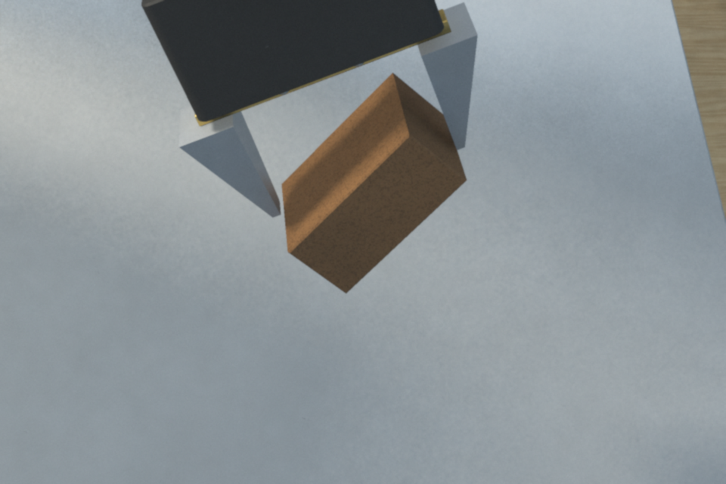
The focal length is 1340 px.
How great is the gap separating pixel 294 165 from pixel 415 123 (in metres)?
0.245

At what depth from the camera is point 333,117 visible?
839 mm

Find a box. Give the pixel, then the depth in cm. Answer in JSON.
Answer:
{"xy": [370, 184], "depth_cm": 57.6}

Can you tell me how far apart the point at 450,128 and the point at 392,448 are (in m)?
0.229

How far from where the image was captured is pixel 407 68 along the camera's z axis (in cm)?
86.4

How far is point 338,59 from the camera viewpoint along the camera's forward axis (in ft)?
1.829

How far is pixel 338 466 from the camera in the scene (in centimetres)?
73.8

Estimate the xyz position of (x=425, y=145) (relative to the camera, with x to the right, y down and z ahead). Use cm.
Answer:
(2.7, -4.1, 57.1)

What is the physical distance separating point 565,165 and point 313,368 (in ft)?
0.707

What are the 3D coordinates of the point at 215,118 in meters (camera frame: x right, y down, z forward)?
(-0.064, -0.054, 0.579)

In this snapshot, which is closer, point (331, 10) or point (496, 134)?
point (331, 10)

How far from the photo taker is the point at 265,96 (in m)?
0.563

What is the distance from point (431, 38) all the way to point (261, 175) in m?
0.097

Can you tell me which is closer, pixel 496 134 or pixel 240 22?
pixel 240 22

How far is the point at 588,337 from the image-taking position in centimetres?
79.5

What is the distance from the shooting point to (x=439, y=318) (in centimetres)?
78.7

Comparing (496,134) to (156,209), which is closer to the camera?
(156,209)

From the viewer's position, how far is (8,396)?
0.729 metres
